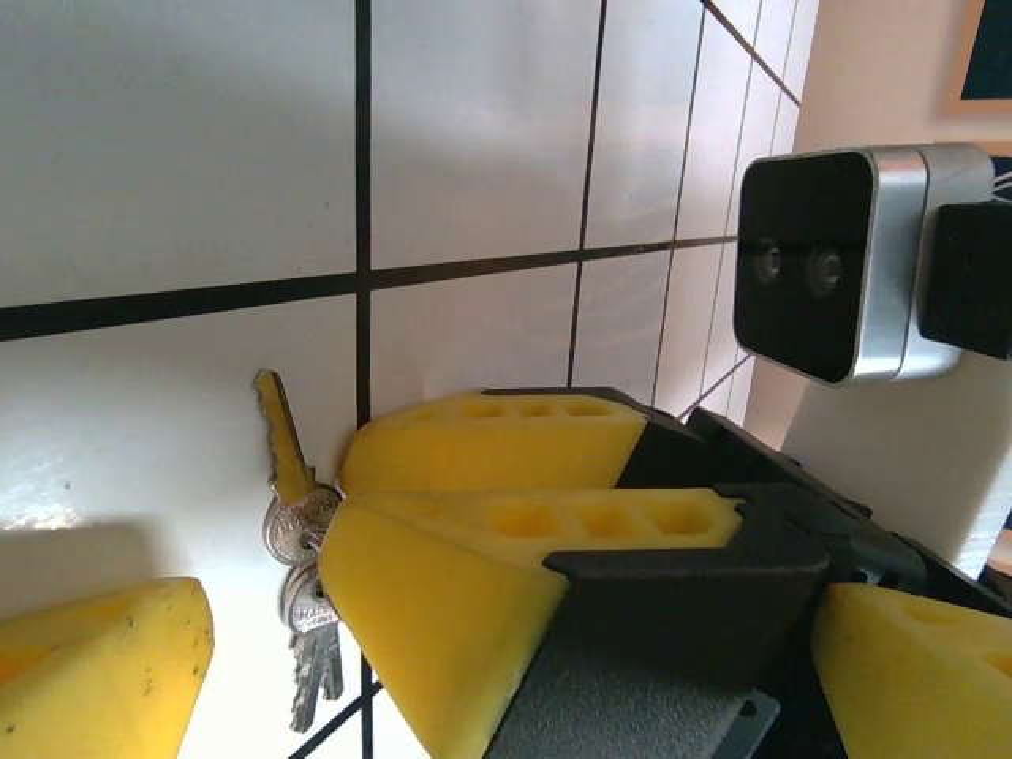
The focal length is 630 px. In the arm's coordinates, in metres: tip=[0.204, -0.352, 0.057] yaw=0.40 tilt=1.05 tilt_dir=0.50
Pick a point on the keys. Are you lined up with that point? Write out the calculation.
Keys: pixel (296, 524)
Spot straight below the gripper: (512, 610)
Offset right in the picture ~ 0.001 m
Offset up in the picture ~ -0.003 m
Picture right, in the arm's axes = (cos(yaw), sin(yaw)) = (cos(0.40), sin(0.40)) = (0.921, 0.389)
Picture up, in the arm's axes = (-sin(yaw), cos(yaw)) = (-0.389, 0.921)
Move = offset right * picture right + offset up * picture up = 0.001 * (0.921, 0.389) + (-0.003) * (-0.389, 0.921) = (0.002, -0.002) m
New position = tip + move = (0.204, -0.352) + (0.002, -0.002) = (0.206, -0.354) m
Distance to move = sqrt(0.002**2 + (-0.002)**2) = 0.003 m
Lined up (within 0.02 m)? 0.003 < 0.02, so yes
